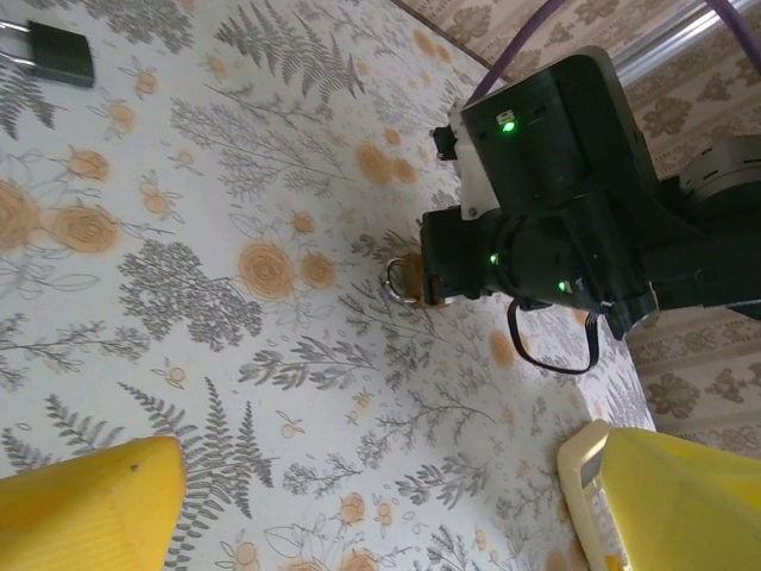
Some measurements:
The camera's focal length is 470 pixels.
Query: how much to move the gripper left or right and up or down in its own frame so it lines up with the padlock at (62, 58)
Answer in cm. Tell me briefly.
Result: You'd move 18.2 centimeters to the left and 7.4 centimeters up.
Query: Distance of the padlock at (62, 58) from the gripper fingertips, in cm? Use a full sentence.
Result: Right now, the padlock at (62, 58) is 29.0 centimeters from the gripper tips.
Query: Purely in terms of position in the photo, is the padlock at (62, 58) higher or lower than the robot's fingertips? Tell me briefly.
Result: In the photo, the padlock at (62, 58) appears higher than the robot's fingertips.
